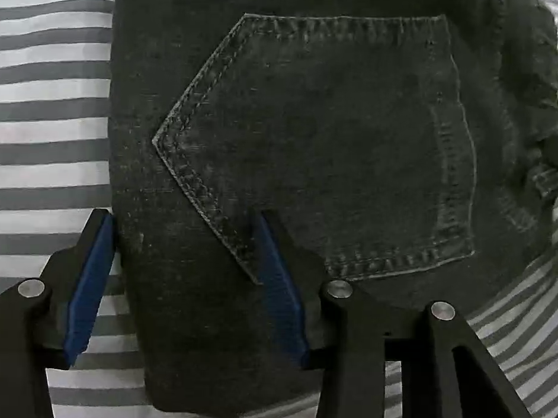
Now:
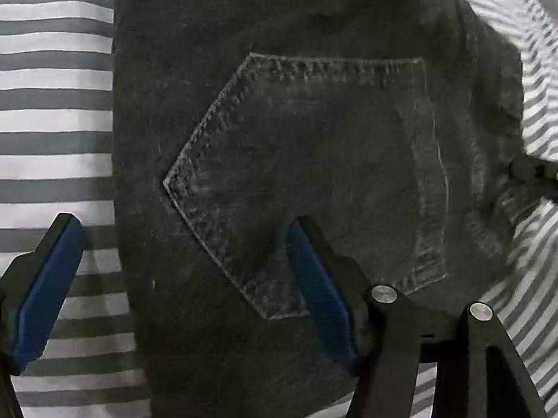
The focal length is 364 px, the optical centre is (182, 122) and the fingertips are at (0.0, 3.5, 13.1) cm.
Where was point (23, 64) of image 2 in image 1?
[34, 42]
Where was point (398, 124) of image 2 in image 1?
[414, 86]
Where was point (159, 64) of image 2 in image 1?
[152, 30]
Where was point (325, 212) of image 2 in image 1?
[327, 179]
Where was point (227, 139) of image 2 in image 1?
[219, 98]
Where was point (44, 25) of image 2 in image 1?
[53, 7]
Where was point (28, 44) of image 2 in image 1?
[38, 24]
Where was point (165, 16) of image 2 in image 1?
out of view
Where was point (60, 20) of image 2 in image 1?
[68, 2]
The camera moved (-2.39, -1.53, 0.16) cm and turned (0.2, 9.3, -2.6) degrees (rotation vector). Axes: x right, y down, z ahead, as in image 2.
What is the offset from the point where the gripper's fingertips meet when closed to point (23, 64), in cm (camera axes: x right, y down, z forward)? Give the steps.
Match in image 1: (34, 42)
Lens distortion: significant, but it mostly cancels in the depth
Without the rotation = (34, 42) rotated by (-0.2, -9.3, 2.6) degrees = (-36, 28)
Parallax in x = -36 − 23 = -59 px
Pixels from centre = -36 − 182 = -218 px
Depth = (focal length × move right − pixels from centre × move ahead) / parallax = (364 × (-2.39) − (-218) × 0.16) / (-59) = (-869.96 − (-34.88)) / (-59) = -835.08 / (-59) = 14.2 cm
Right of the camera ≈ -6.7 cm
Down from the camera ≈ -2.4 cm
From the fingertips = (right, down, depth) − fingertips = (-6.7, -2.4, 14.2) − (0.0, 3.5, 13.1) = (-6.7, -5.9, 1.1) cm
Between the fingers? no
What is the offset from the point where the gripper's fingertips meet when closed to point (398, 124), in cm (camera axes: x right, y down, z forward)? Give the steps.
Match in image 1: (414, 86)
Lens distortion: significant, but it mostly cancels in the depth
Without the rotation = (414, 86) rotated by (-0.2, -9.3, 2.6) degrees = (339, 99)
Parallax in x = 339 − 398 = -59 px
Pixels from centre = 339 − 182 = 157 px
Depth = (focal length × move right − pixels from centre × move ahead) / parallax = (364 × (-2.39) − 157 × 0.16) / (-59) = (-869.96 − 25.12) / (-59) = -895.08 / (-59) = 15.2 cm
Right of the camera ≈ 10.3 cm
Down from the camera ≈ 0.1 cm
From the fingertips = (right, down, depth) − fingertips = (10.3, 0.1, 15.2) − (0.0, 3.5, 13.1) = (10.3, -3.4, 2.1) cm
Between the fingers? no
